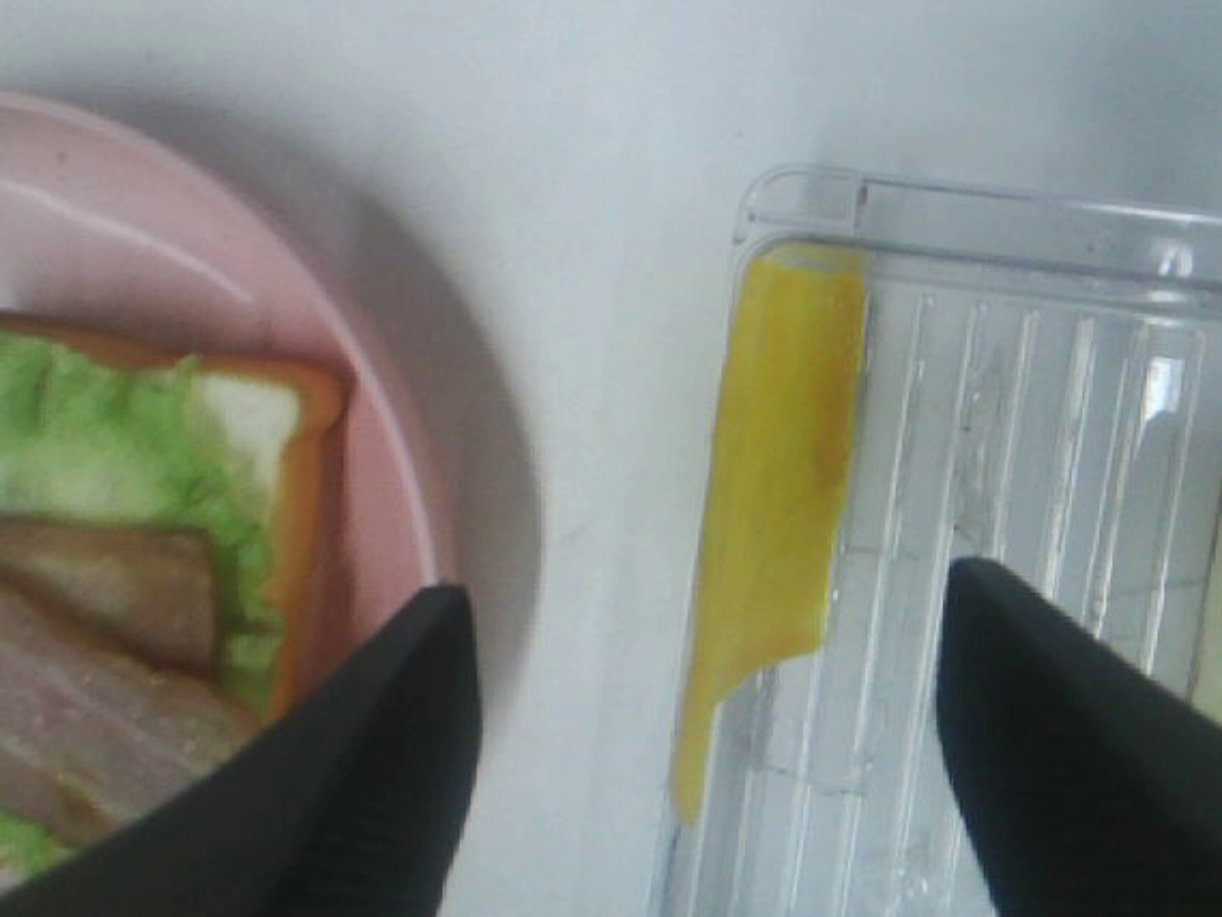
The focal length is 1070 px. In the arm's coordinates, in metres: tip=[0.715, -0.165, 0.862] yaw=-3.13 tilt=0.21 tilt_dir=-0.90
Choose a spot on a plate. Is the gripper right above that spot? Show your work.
Plate: at (121, 239)
Where the gripper would land: (730, 479)
Gap right in the image ≈ -0.137 m
Gap up in the image ≈ 0.036 m
Image right, in the arm's axes = (cos(yaw), sin(yaw)) = (cos(-3.13), sin(-3.13)) = (-1.000, -0.012)
Image up, in the arm's axes = (-sin(yaw), cos(yaw)) = (0.012, -1.000)
Move = gap right * image right + gap up * image up = -0.137 * (-1.000, -0.012) + 0.036 * (0.012, -1.000) = (0.137, -0.034) m
Goal = tip + move = (0.715, -0.165) + (0.137, -0.034) = (0.852, -0.199) m
Distance to move = sqrt(0.137^2 + (-0.034)^2) = 0.141 m
Lined up (within 0.02 m)? 0.141 >= 0.02, so no
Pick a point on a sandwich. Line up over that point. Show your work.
Sandwich: at (159, 473)
Where the gripper would land: (730, 479)
Gap right in the image ≈ -0.116 m
Gap up in the image ≈ -0.009 m
Image right, in the arm's axes = (cos(yaw), sin(yaw)) = (cos(-3.13), sin(-3.13)) = (-1.000, -0.012)
Image up, in the arm's axes = (-sin(yaw), cos(yaw)) = (0.012, -1.000)
Move = gap right * image right + gap up * image up = -0.116 * (-1.000, -0.012) + (-0.009) * (0.012, -1.000) = (0.116, 0.010) m
Goal = tip + move = (0.715, -0.165) + (0.116, 0.010) = (0.831, -0.155) m
Distance to move = sqrt(0.116^2 + 0.010^2) = 0.116 m
Lined up before the move (within 0.02 m)? 0.116 >= 0.02, so no
